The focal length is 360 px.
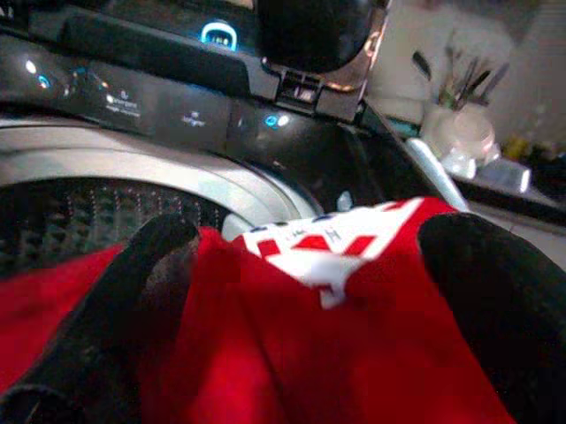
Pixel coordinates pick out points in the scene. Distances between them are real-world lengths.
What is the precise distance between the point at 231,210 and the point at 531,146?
3.220 feet

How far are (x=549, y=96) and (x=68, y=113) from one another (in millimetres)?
1186

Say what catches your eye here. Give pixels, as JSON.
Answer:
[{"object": "red garment", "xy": [309, 336]}]

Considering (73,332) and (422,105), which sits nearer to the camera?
(73,332)

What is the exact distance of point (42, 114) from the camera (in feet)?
1.438

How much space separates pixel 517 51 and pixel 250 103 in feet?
3.000

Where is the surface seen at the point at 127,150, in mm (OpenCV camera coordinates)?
(-206, -76, 476)

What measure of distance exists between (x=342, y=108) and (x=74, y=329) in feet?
1.309

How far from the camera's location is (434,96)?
102.6cm

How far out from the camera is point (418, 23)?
94.8cm

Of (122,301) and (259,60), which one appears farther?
(259,60)

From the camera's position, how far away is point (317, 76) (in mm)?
411

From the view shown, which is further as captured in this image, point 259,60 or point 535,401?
point 259,60

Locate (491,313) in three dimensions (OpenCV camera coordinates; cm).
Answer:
(4.4, 2.2, 7.5)

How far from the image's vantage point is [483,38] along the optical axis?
37.84 inches

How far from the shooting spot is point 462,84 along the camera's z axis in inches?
39.75

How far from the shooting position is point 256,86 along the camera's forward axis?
0.422m

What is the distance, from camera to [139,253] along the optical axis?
0.246 ft
